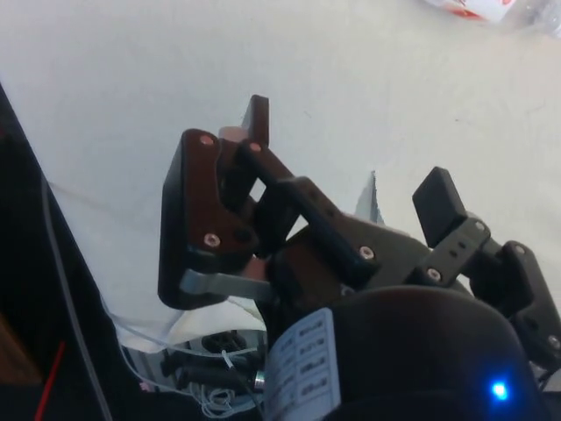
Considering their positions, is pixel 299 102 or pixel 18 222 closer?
pixel 299 102

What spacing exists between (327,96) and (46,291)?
83.8 centimetres

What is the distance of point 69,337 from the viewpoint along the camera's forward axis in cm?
110.0

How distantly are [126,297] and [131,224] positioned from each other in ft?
0.517

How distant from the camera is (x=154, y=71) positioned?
1.714 ft

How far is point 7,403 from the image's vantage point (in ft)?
3.305

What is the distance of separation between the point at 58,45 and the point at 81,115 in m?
0.078

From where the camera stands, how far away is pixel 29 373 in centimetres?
100.2

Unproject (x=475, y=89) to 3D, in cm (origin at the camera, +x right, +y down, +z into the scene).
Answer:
(18.9, -12.8, 52.6)

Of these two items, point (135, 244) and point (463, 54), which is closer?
point (463, 54)

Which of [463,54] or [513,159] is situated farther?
[513,159]

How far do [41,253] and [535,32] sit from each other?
1.041 meters

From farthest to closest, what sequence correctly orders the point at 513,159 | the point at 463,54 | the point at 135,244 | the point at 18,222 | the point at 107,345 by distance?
the point at 18,222, the point at 107,345, the point at 135,244, the point at 513,159, the point at 463,54

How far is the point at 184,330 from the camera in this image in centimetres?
81.3

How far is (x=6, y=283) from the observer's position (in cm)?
111.0

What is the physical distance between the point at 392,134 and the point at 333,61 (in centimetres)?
10.7

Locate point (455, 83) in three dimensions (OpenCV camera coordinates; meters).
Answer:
(0.169, -0.132, 0.523)

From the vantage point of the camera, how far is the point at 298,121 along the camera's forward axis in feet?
1.831

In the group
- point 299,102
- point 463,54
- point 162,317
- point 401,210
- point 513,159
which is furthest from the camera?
point 162,317

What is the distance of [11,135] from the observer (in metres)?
1.335

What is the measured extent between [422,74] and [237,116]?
18.9cm

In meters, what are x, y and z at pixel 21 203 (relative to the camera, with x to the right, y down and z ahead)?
(-0.603, -0.039, 1.244)

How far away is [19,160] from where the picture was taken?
132.0 centimetres
